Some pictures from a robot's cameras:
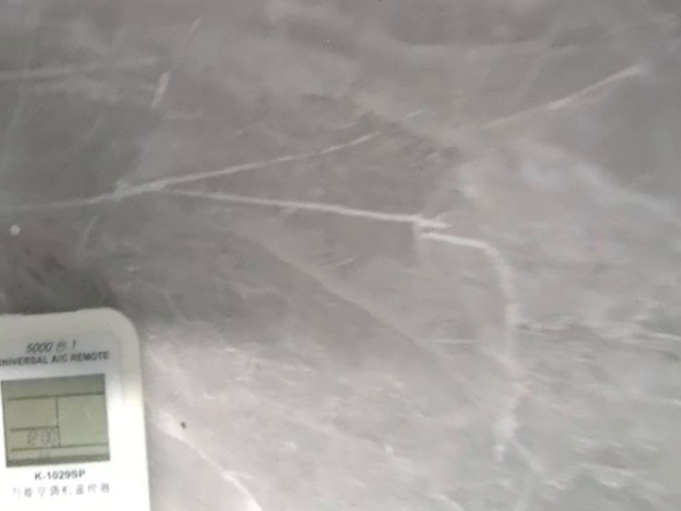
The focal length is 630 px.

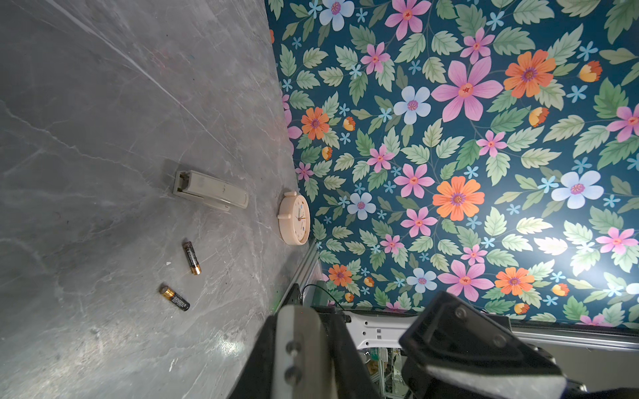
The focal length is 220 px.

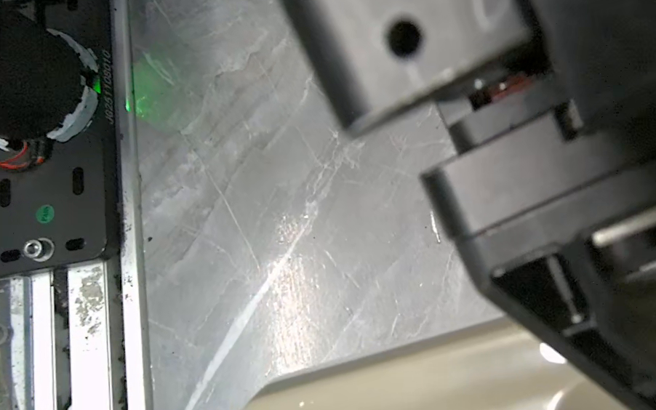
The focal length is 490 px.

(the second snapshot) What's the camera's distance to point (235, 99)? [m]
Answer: Around 0.419 metres
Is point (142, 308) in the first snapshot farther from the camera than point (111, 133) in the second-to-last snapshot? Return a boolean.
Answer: False
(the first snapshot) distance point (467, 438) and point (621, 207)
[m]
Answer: Around 0.079 metres
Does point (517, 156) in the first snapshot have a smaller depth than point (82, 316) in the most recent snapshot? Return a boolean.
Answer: True
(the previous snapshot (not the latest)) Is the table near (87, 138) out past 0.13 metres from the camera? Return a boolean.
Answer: True
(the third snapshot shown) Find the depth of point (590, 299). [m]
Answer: Around 0.055 metres
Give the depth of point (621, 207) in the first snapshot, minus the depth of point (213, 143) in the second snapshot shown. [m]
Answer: -0.127 metres
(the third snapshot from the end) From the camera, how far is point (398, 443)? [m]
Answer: Around 0.210 metres
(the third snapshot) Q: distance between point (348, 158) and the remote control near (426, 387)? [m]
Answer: Around 0.234 metres
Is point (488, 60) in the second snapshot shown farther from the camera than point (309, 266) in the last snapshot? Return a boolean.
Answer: True
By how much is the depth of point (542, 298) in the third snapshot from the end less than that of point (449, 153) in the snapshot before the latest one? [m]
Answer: 0.362 metres
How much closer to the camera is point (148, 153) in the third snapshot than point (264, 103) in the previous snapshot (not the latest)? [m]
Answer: 0.160 metres
